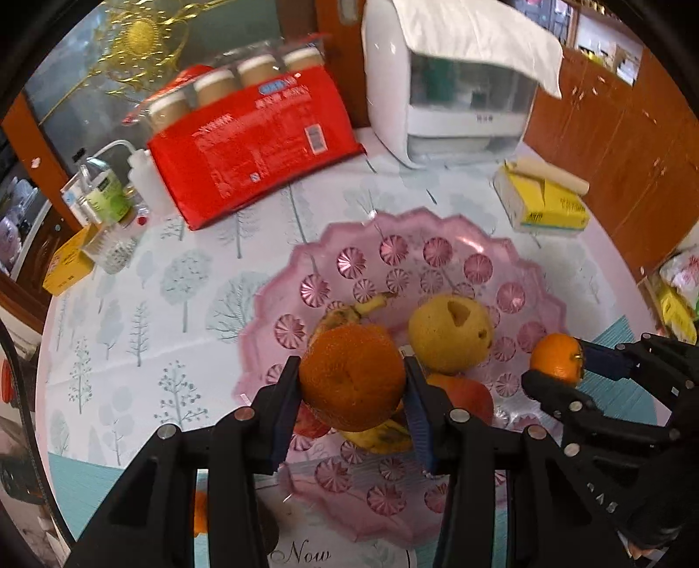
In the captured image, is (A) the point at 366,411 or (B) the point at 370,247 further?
(B) the point at 370,247

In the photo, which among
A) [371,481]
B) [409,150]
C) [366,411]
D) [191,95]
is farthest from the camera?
[409,150]

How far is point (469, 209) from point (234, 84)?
365 millimetres

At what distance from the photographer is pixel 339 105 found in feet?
1.05

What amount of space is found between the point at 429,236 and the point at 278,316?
0.516 feet

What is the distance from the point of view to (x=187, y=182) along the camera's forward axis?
0.930 ft

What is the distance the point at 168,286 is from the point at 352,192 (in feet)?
0.94

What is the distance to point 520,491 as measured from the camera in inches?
1.83

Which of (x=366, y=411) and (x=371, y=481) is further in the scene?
(x=371, y=481)

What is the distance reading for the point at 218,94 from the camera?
0.798ft

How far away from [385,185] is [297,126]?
0.15 meters

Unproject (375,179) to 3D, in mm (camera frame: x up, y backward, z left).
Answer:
(171, -367, -41)

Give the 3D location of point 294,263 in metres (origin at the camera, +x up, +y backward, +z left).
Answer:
(0.028, -0.225, 0.046)

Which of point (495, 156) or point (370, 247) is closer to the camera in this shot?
point (370, 247)

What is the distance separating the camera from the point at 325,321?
0.22 m

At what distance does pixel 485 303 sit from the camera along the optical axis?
0.23 m

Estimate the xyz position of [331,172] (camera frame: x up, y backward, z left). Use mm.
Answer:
(190, -382, 25)

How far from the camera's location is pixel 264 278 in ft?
0.98

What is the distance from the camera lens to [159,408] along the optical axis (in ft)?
0.75

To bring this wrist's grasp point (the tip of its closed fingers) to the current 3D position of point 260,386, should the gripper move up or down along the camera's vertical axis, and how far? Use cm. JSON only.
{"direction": "down", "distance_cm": 3.1}

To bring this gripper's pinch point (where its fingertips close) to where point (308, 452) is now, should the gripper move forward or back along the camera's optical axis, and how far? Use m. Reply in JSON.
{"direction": "forward", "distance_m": 0.037}

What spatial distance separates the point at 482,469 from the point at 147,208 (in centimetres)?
56.9

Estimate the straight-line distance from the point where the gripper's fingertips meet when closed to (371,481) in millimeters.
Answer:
109

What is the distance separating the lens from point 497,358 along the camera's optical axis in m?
0.22

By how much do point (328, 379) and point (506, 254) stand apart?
212 mm

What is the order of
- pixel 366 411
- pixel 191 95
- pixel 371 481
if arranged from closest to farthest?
pixel 366 411 → pixel 371 481 → pixel 191 95

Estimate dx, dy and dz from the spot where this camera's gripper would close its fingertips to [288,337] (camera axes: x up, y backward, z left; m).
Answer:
(0.001, -0.086, 0.048)
